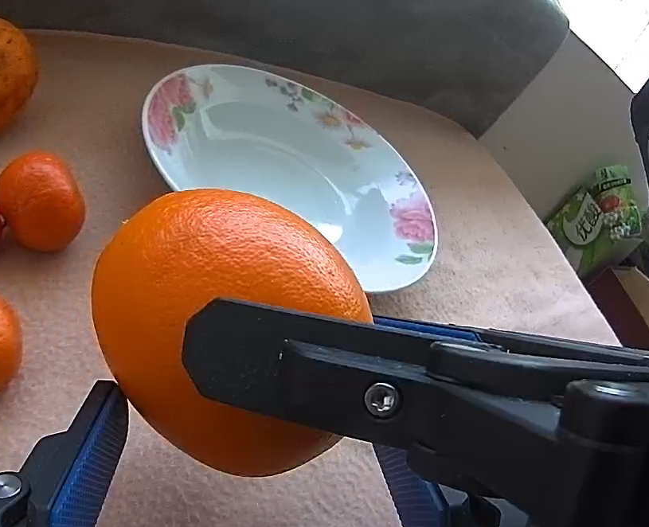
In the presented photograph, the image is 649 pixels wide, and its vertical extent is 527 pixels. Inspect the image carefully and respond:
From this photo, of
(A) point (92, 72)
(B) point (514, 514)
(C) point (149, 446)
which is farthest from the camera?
(A) point (92, 72)

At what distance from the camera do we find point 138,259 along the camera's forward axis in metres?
0.098

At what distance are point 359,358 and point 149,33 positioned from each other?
30.3cm

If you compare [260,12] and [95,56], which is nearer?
[95,56]

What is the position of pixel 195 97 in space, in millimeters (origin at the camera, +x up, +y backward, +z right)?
(96, -264, -72)

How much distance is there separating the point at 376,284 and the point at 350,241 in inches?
2.14

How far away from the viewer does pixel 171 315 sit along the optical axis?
9.4 centimetres

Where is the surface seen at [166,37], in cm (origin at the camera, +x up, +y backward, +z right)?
(15.8, -30.1, -10.5)

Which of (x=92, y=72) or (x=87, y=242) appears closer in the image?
(x=87, y=242)

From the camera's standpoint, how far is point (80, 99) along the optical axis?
24.4cm

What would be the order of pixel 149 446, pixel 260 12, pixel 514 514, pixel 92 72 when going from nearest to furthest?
pixel 514 514, pixel 149 446, pixel 92 72, pixel 260 12

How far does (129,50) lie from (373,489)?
0.295m

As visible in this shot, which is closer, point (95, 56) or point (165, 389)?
point (165, 389)

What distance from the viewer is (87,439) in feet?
0.277

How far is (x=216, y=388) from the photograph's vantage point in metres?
0.082

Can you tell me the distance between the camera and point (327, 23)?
34.9 centimetres

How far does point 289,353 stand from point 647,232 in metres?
1.223

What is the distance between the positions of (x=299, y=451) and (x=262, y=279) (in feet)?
0.131

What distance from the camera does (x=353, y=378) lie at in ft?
0.228

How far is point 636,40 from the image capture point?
1.562 metres

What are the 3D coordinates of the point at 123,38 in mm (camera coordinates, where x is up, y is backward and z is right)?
(153, -284, -131)

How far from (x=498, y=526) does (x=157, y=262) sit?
0.270 feet

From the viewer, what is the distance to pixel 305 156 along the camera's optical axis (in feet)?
1.018
